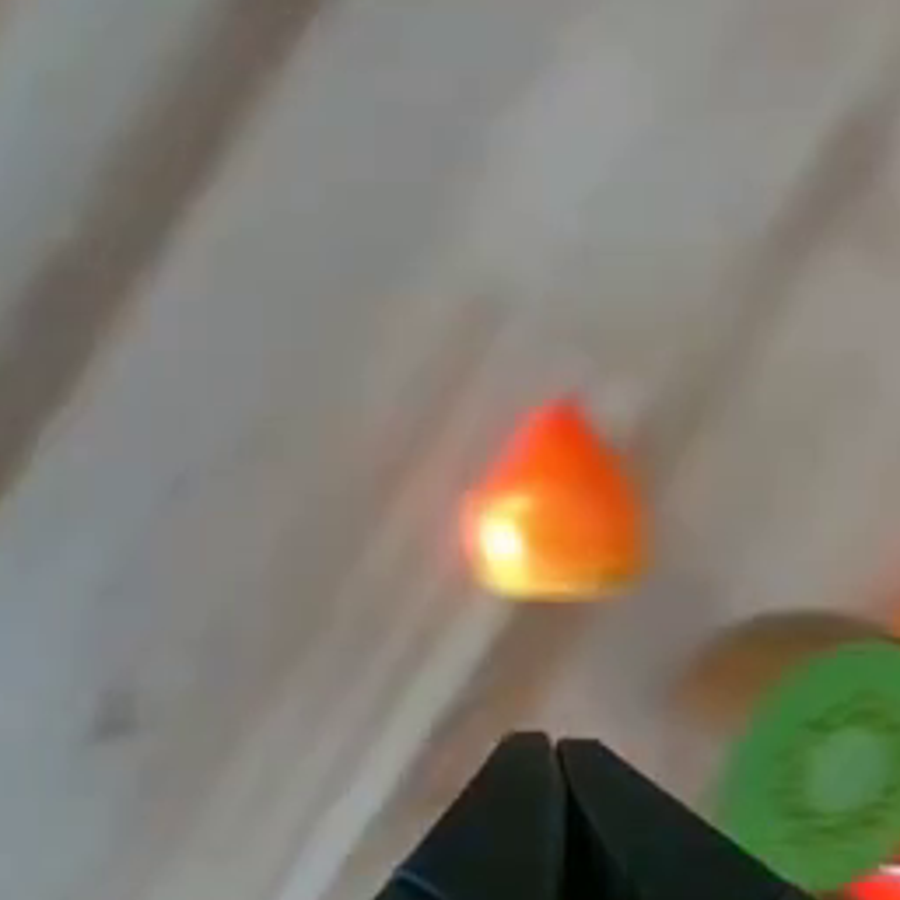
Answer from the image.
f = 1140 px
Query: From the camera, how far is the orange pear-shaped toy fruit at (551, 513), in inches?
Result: It's 7.3 inches away.
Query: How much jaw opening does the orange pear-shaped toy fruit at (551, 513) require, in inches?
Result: Around 1.2 inches across.
